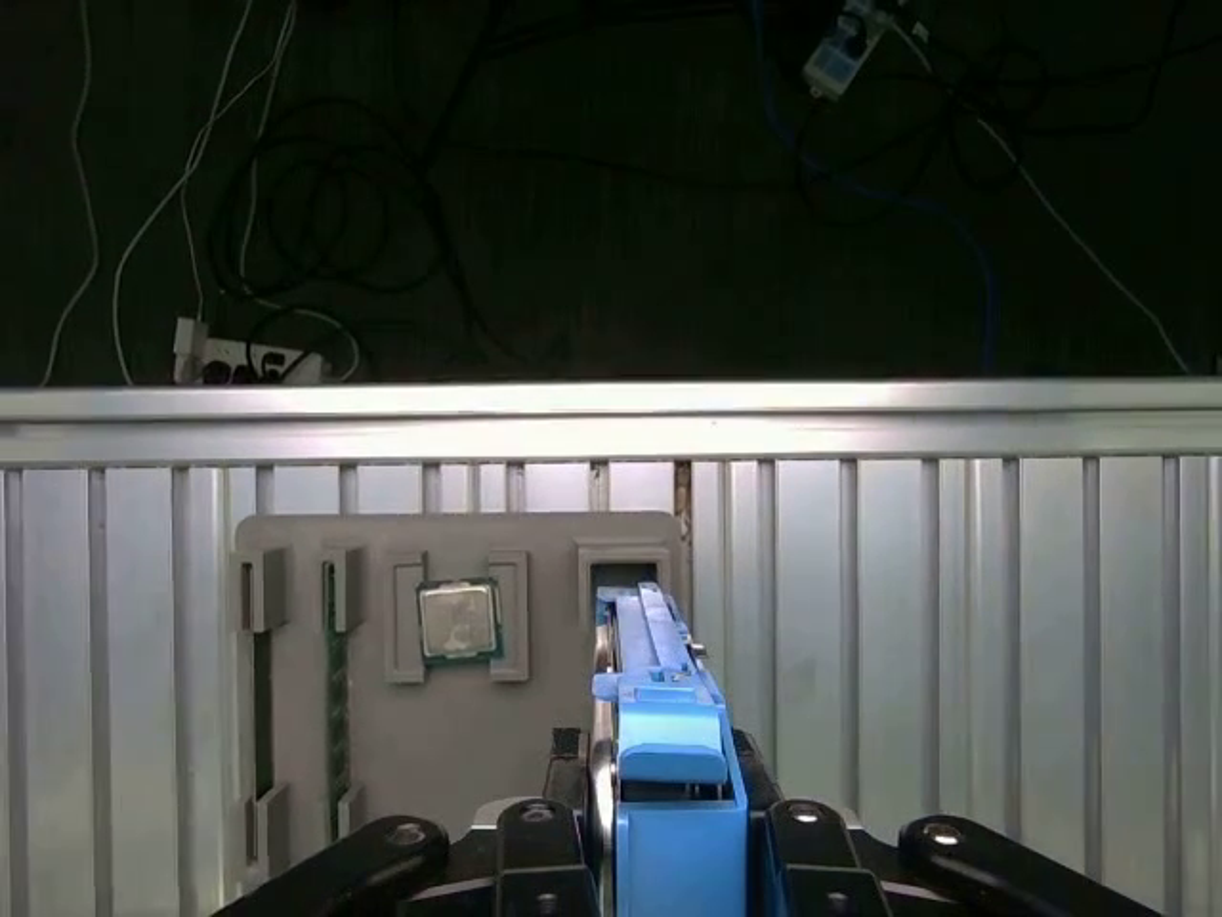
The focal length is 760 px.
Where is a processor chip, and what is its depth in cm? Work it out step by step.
Location: (461, 612)
Edges: (456, 581), (462, 659)
Size in the image = √((462 - 456)² + (659 - 581)²) = 78 px
True size ≈ 3.5 cm
Distance = focal length × true size / size in the image = 760 × 3.5 / 78 = 34.1 cm
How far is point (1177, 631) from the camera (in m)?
0.367
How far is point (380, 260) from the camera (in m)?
1.189
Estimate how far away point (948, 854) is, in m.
0.100
